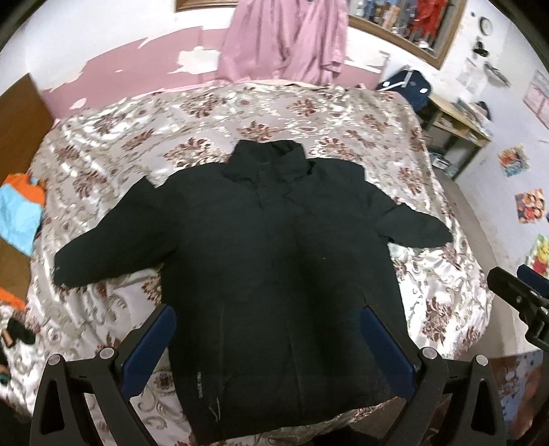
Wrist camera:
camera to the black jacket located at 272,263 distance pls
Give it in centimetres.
Around 45.9 cm.
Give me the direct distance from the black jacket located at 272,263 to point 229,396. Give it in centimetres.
Roughly 28.3 cm in a straight line.
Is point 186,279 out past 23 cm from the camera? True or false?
true
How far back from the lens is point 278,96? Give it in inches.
The camera is 36.1 in from point 278,96.
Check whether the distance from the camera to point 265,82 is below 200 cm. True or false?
true
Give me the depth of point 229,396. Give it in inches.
It's roughly 11.7 in from the lens.
